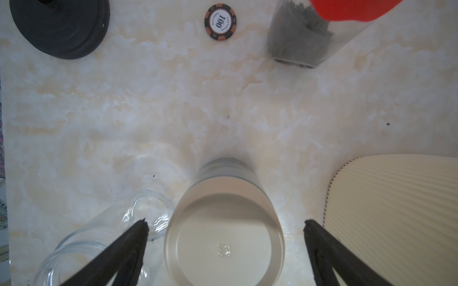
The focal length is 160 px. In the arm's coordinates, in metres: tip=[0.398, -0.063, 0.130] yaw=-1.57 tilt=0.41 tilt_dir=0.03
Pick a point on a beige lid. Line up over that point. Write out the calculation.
Beige lid: at (224, 245)
Going straight down, the gripper lands at: (227, 223)
Gap right in the picture ≈ -0.002 m
Gap up in the picture ≈ -0.014 m
Picture right, in the arm's axes = (cos(yaw), sin(yaw)) = (cos(-1.57), sin(-1.57)) = (0.001, -1.000)
Picture up, in the arm's axes = (-sin(yaw), cos(yaw)) = (1.000, 0.001)
Move = gap right × picture right + gap up × picture up = -0.002 × (0.001, -1.000) + (-0.014) × (1.000, 0.001) = (-0.014, 0.002) m
Goal = tip + move = (0.398, -0.063) + (-0.014, 0.002) = (0.384, -0.061) m
Length of the move = √((-0.014)² + 0.002²) = 0.014 m
Lined up before moving (within 0.02 m)? 0.014 < 0.02, so yes
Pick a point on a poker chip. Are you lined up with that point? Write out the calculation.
Poker chip: at (220, 21)
Going straight down, the gripper lands at: (227, 223)
Gap right in the picture ≈ -0.010 m
Gap up in the picture ≈ 0.181 m
Picture right, in the arm's axes = (cos(yaw), sin(yaw)) = (cos(-1.57), sin(-1.57)) = (0.001, -1.000)
Picture up, in the arm's axes = (-sin(yaw), cos(yaw)) = (1.000, 0.001)
Move = gap right × picture right + gap up × picture up = -0.010 × (0.001, -1.000) + 0.181 × (1.000, 0.001) = (0.181, 0.010) m
Goal = tip + move = (0.398, -0.063) + (0.181, 0.010) = (0.579, -0.053) m
Length of the move = √(0.181² + 0.010²) = 0.181 m
Lined up (within 0.02 m)? 0.181 ≥ 0.02, so no
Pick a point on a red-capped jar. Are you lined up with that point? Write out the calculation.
Red-capped jar: at (299, 37)
Going straight down, the gripper lands at: (227, 223)
Gap right in the picture ≈ 0.058 m
Gap up in the picture ≈ 0.125 m
Picture right, in the arm's axes = (cos(yaw), sin(yaw)) = (cos(-1.57), sin(-1.57)) = (0.001, -1.000)
Picture up, in the arm's axes = (-sin(yaw), cos(yaw)) = (1.000, 0.001)
Move = gap right × picture right + gap up × picture up = 0.058 × (0.001, -1.000) + 0.125 × (1.000, 0.001) = (0.125, -0.058) m
Goal = tip + move = (0.398, -0.063) + (0.125, -0.058) = (0.523, -0.121) m
Length of the move = √(0.125² + (-0.058)²) = 0.138 m
Lined up (within 0.02 m)? 0.138 ≥ 0.02, so no
